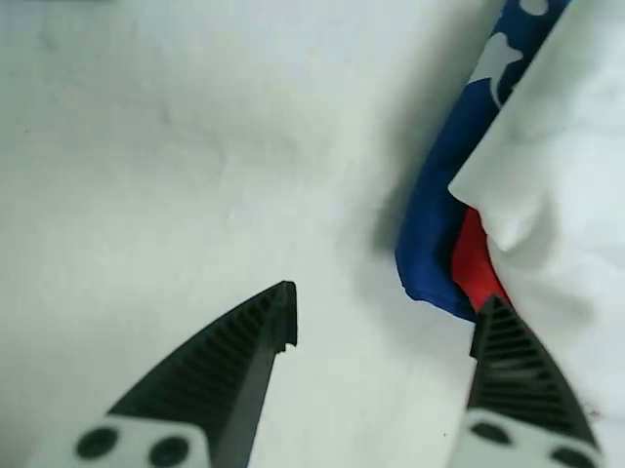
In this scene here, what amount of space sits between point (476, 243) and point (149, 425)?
5.04 inches

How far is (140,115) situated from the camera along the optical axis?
0.608 feet

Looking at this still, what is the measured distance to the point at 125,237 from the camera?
0.622 feet

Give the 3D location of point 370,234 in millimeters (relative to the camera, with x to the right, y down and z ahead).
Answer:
(22, 0, 201)

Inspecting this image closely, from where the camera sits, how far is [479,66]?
18.7 centimetres

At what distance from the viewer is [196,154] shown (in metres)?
0.189

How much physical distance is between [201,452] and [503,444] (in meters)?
0.049

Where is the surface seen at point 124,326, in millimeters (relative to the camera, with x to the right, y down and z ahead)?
(-86, 40, 193)

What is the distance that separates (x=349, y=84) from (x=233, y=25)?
0.054 m

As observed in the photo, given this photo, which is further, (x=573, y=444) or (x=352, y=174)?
(x=352, y=174)

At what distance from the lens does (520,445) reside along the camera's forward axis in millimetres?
73

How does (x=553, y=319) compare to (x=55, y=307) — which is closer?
(x=553, y=319)

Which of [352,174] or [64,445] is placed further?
[352,174]

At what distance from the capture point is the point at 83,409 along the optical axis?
195 millimetres

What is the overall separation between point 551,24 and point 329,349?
0.167m

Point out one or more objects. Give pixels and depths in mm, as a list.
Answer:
- red shirt [474, 263]: 164 mm
- blue shirt [435, 224]: 180 mm
- white shirt [566, 146]: 140 mm

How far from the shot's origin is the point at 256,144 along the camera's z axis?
19.1 cm

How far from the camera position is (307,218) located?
197mm
